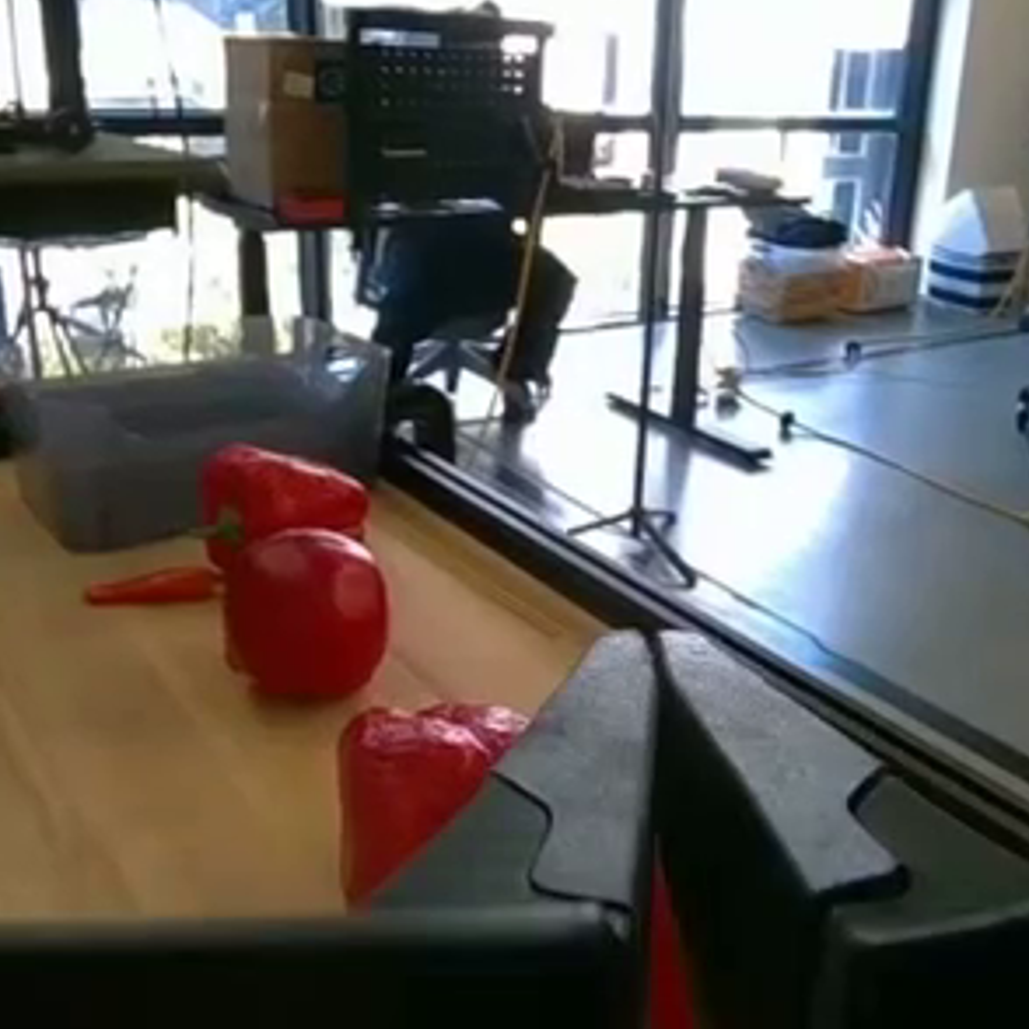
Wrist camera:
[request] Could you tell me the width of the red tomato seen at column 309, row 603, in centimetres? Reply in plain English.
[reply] Roughly 6.2 cm.
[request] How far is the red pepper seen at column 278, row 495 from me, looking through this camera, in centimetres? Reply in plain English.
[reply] Maybe 51.7 cm.
